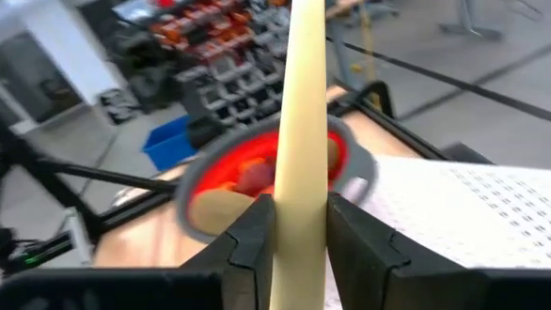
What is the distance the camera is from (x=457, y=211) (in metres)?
0.288

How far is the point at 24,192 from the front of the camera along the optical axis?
156.93 inches

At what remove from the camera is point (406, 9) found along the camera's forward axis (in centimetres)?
431.7

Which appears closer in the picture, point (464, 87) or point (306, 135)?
point (306, 135)

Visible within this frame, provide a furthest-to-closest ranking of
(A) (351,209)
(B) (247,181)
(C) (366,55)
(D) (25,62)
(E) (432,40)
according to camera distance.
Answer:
(D) (25,62) > (C) (366,55) > (E) (432,40) > (B) (247,181) > (A) (351,209)

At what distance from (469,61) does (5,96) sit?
643.9 centimetres

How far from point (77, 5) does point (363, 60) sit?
4.319m

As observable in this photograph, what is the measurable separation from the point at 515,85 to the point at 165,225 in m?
2.389

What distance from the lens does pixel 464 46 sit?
2784 millimetres

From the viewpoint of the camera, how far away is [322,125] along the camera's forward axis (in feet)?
0.347

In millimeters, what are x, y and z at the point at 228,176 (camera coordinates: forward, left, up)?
(393, 61, -28)

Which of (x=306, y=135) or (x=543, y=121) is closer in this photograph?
(x=306, y=135)

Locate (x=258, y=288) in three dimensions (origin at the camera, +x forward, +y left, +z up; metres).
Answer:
(0.064, 0.004, -0.028)

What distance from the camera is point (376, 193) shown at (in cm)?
34.6

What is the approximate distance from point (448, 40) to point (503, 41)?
501mm

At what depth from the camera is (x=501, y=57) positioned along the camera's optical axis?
238.9cm

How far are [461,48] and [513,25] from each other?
0.469 m

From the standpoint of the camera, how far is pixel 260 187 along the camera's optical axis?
0.332 meters

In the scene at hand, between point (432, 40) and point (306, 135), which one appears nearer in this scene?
point (306, 135)

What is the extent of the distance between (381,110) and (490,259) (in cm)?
59.6

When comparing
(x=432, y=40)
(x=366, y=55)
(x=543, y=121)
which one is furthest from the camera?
(x=366, y=55)

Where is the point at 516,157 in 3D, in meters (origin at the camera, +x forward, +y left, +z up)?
(1.585, -1.241, -0.012)

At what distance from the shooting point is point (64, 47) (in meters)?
4.699
